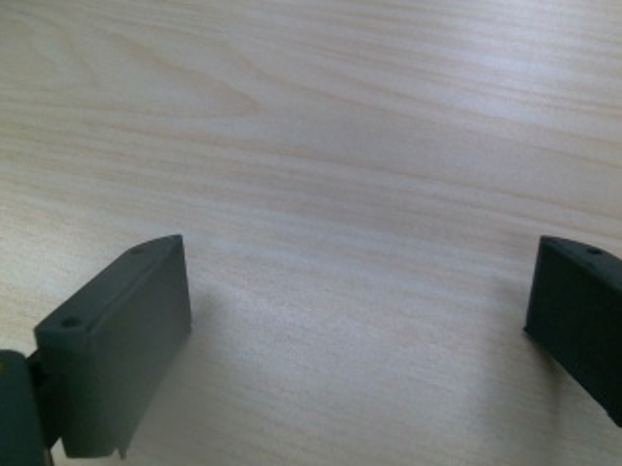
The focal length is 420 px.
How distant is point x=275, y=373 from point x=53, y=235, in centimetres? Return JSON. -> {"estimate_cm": 9.1}
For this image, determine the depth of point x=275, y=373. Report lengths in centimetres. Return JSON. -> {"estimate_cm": 12.3}
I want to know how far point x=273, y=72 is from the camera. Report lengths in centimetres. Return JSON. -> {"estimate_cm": 17.3}
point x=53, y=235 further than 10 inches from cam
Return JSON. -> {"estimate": false}
